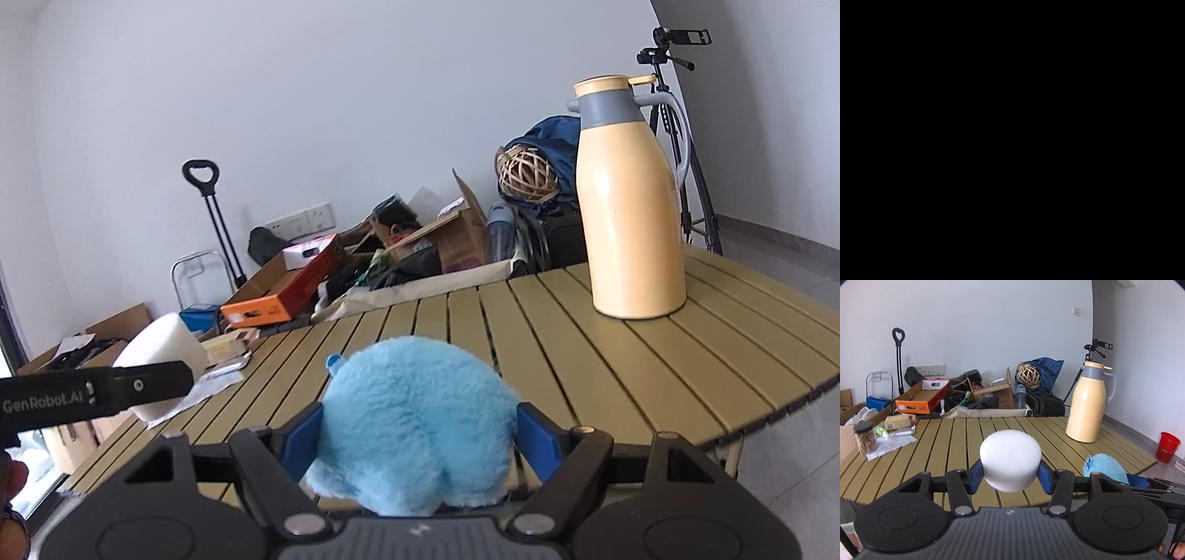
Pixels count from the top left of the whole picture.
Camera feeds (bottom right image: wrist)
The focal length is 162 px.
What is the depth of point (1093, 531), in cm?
4.3
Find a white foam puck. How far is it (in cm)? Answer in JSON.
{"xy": [1010, 459], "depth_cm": 12.9}
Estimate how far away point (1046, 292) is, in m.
1.104
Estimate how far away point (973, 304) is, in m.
1.011
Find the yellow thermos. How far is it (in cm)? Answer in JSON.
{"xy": [1088, 407], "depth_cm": 55.5}
